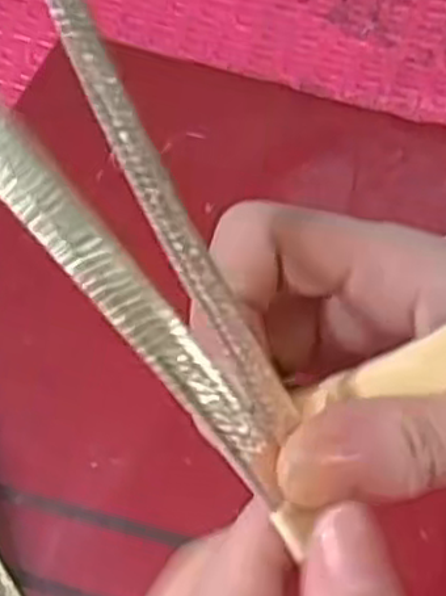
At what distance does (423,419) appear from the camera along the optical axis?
172 millimetres

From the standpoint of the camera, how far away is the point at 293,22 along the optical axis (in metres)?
0.429

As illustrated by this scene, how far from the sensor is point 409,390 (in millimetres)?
185

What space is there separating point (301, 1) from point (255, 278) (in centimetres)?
28.7

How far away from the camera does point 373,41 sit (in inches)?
16.56

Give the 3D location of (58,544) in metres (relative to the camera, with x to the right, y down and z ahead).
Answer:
(-0.052, 0.077, 0.302)

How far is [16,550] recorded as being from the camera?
0.988 feet

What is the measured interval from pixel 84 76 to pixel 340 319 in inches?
3.02

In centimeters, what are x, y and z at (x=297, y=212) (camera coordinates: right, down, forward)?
(1.5, -1.8, 19.3)

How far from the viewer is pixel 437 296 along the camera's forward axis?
0.191 m

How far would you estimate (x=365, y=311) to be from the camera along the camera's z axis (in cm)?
19.6

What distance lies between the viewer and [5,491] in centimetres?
30.9

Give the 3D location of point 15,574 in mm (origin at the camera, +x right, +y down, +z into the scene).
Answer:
(-65, 85, 297)

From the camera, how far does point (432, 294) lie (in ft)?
0.628
